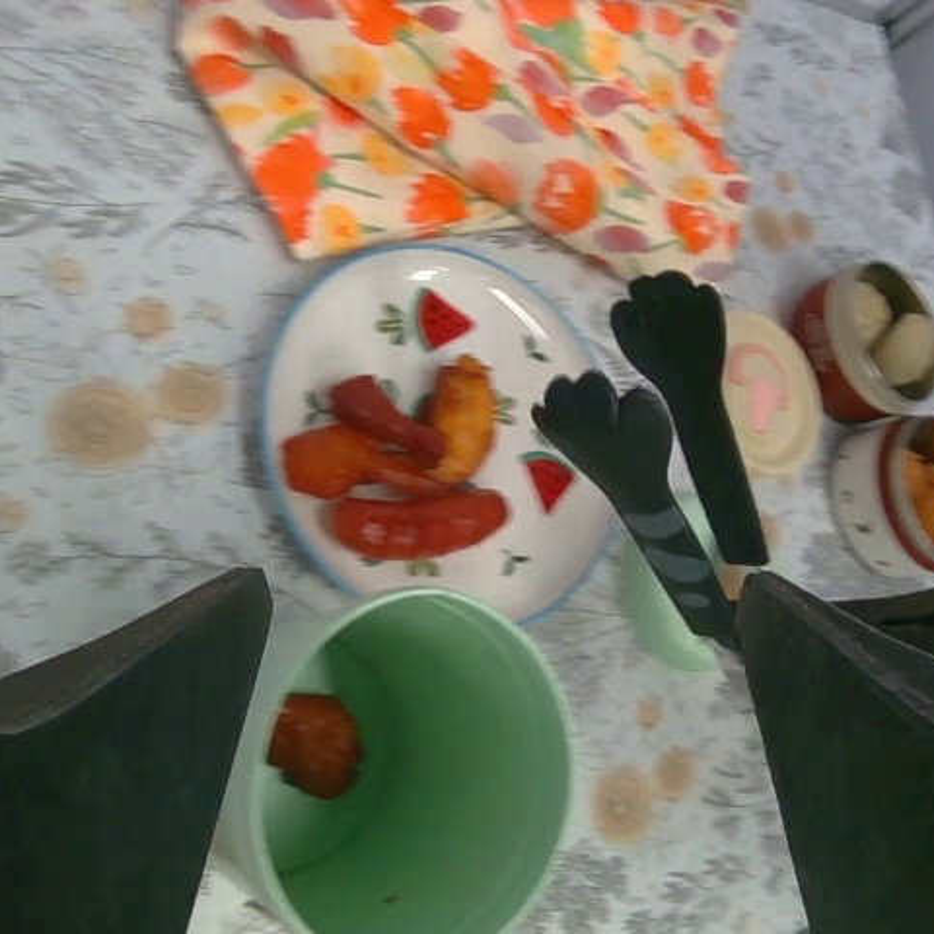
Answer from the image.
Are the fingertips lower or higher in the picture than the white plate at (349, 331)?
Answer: In the picture, the fingertips appear lower than the white plate at (349, 331).
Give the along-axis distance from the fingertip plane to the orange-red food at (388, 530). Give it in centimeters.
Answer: 14.5 cm in the pointing direction.
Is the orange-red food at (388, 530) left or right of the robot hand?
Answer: It's left for the orange-red food at (388, 530).
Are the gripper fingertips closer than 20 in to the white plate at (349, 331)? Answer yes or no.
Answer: yes
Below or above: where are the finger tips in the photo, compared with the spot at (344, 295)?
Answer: The finger tips appear below the spot at (344, 295) in the photo.
